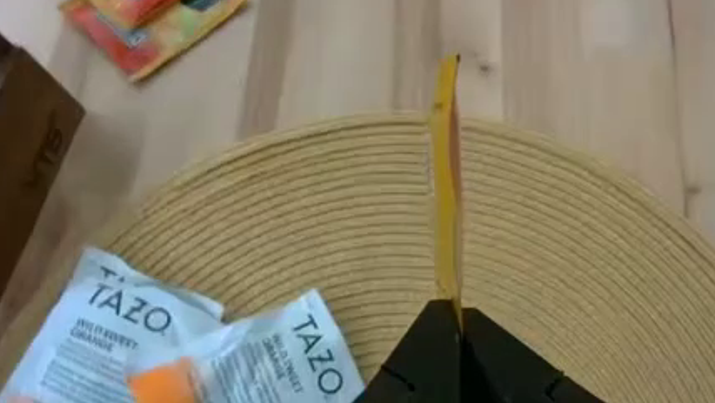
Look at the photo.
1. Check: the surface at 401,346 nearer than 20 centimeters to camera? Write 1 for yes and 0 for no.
1
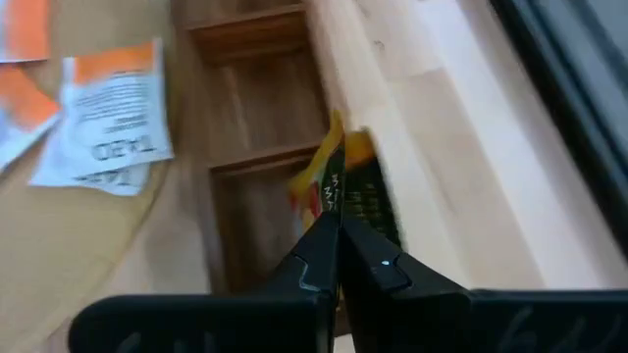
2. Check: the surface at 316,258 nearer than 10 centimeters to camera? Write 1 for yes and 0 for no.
1
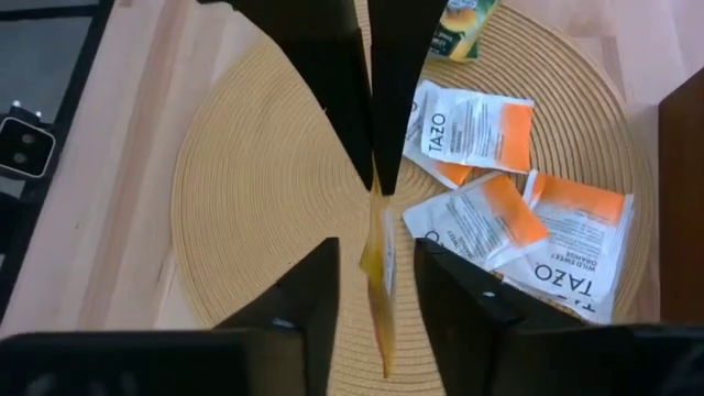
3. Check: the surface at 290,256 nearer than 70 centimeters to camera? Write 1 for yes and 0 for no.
1
